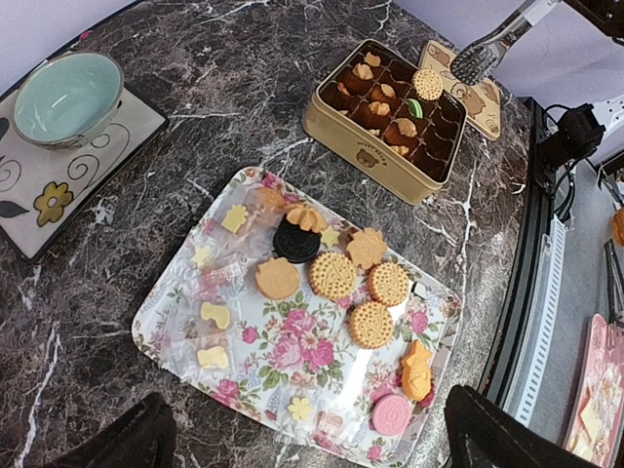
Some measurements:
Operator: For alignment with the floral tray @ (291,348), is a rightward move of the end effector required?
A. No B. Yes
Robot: A.
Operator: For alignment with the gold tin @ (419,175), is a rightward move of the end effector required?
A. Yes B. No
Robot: A.
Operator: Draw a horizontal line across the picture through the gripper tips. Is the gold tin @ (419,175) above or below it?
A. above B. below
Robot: A.
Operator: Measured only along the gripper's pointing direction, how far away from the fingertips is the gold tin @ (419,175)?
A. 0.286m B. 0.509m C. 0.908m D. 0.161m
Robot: A.
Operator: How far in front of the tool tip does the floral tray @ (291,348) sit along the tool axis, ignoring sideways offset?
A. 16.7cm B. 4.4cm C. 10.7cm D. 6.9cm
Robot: A.
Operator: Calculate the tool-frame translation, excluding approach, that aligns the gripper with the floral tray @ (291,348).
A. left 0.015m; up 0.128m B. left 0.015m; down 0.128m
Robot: B.
